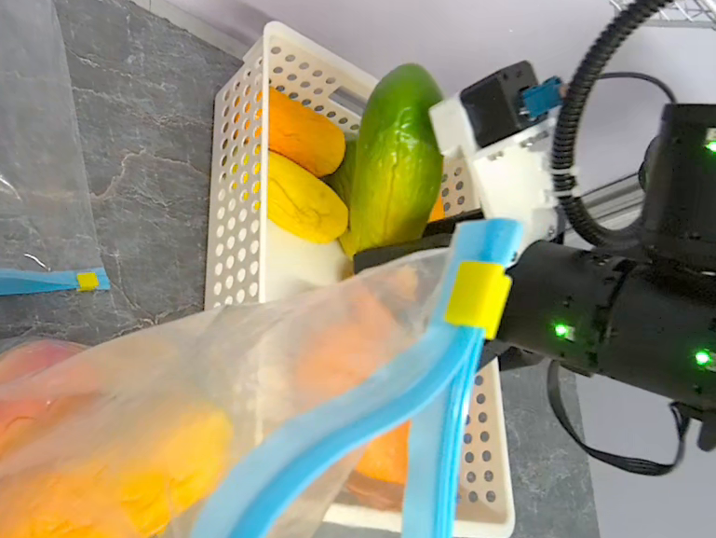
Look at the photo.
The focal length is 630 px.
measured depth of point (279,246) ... 20 inches
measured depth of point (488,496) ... 22 inches
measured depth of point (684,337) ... 12 inches
